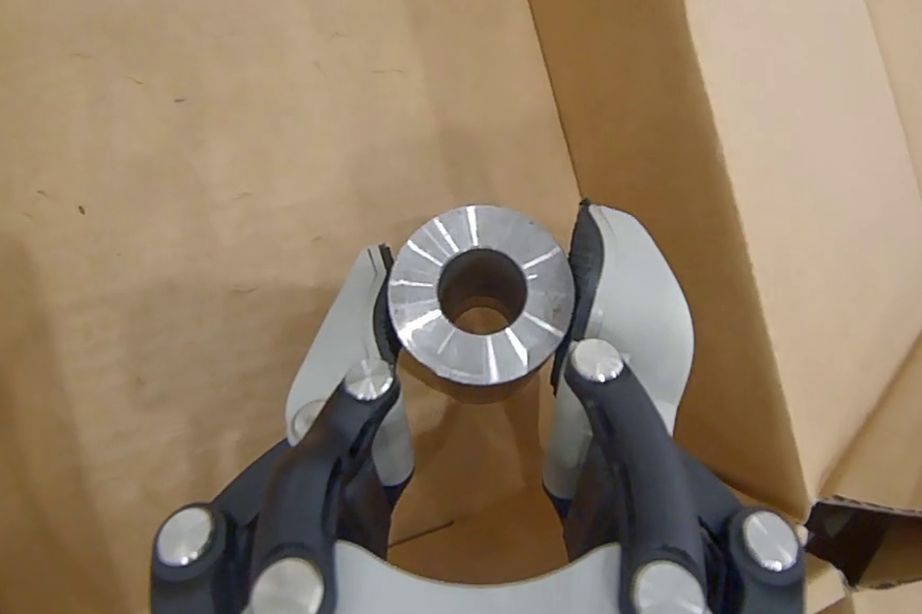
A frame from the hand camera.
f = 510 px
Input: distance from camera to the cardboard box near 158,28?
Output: Maybe 0.151 meters.
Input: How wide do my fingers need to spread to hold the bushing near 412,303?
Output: Maybe 0.041 meters.
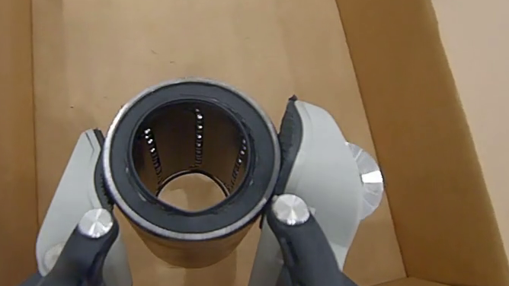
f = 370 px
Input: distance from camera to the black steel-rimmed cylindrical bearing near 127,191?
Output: Maybe 0.101 meters.
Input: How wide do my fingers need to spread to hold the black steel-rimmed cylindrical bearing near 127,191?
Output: Maybe 0.049 meters.
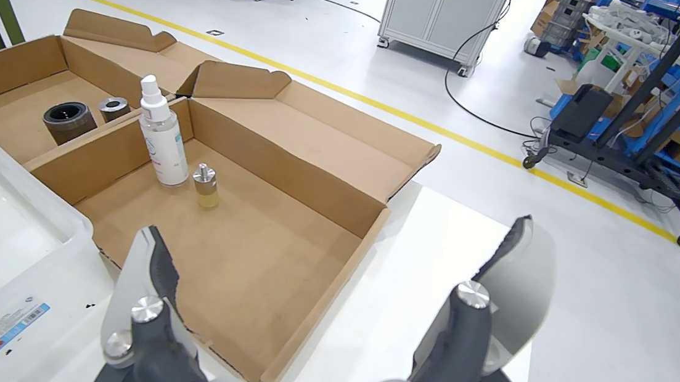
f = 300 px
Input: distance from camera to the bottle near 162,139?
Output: Maybe 0.336 meters.
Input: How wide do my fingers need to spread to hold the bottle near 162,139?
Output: Maybe 0.041 meters.
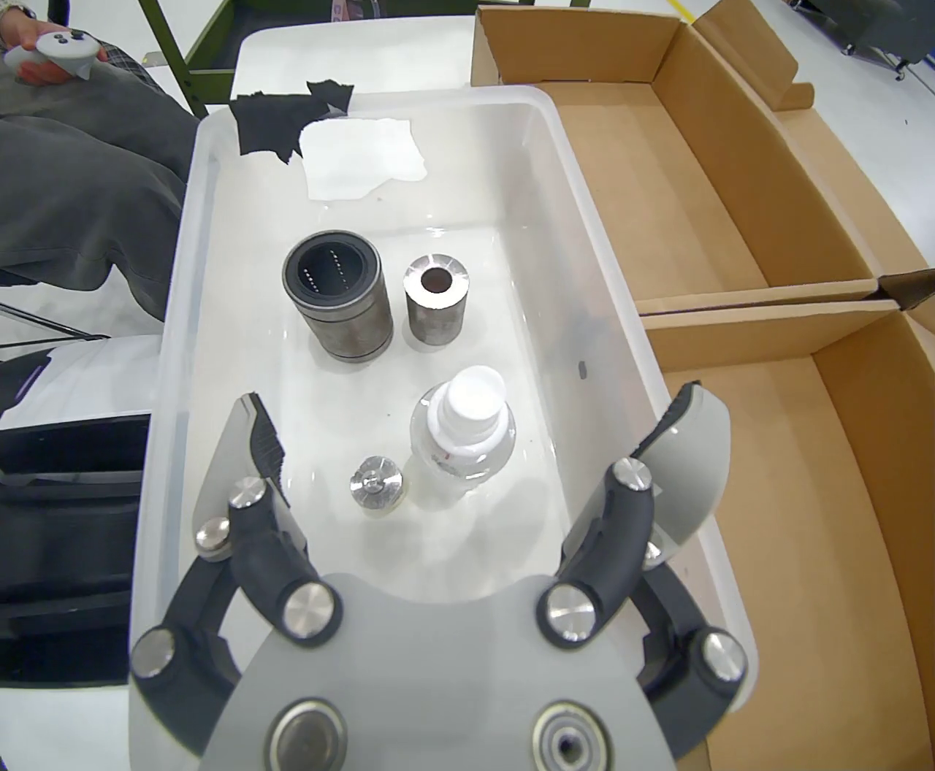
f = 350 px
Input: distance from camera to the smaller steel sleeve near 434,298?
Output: Maybe 0.199 meters.
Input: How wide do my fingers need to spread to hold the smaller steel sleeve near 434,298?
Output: Maybe 0.035 meters.
